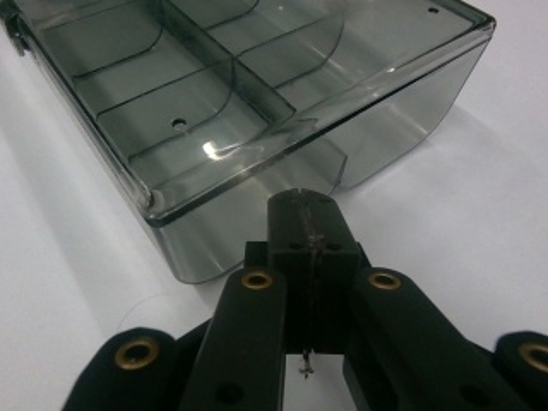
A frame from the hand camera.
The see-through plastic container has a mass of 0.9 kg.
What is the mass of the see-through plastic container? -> The see-through plastic container has a mass of 0.9 kg.
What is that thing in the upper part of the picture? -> It is a smoky, see-through plastic box with divided compartments.
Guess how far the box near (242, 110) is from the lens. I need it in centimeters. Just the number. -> 15.6
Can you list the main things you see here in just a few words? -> Black gripper, translucent compartment box, white surface
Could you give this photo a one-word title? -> Robotics
